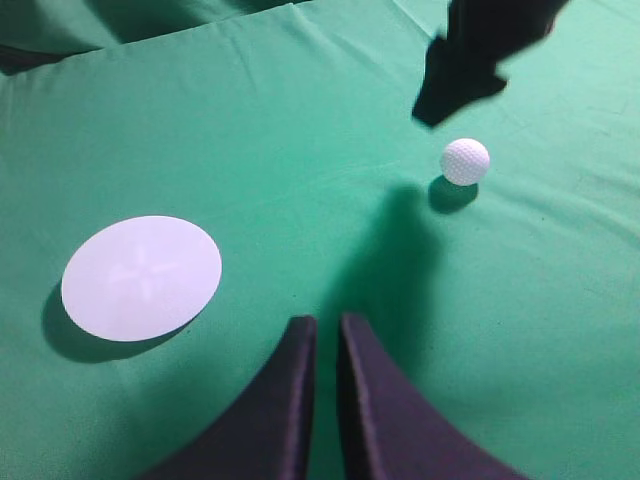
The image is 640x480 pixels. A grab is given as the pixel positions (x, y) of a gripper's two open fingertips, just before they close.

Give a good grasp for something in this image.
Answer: [[422, 165], [500, 168]]

